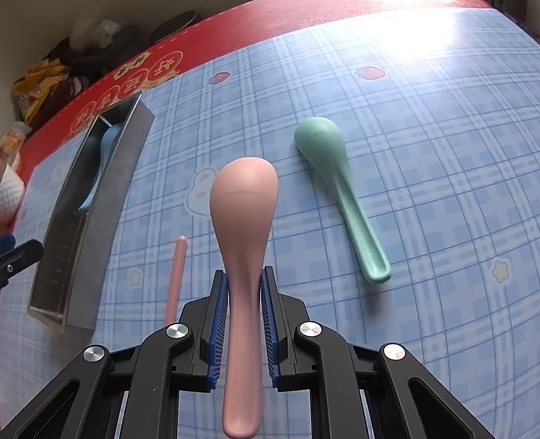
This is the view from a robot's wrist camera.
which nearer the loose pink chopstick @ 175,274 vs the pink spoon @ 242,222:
pink spoon
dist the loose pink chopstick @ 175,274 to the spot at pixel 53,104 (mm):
882
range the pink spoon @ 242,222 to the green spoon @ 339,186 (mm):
87
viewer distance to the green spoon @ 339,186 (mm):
182
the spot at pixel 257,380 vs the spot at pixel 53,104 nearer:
spot at pixel 257,380
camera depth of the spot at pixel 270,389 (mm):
148
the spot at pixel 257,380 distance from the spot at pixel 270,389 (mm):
63
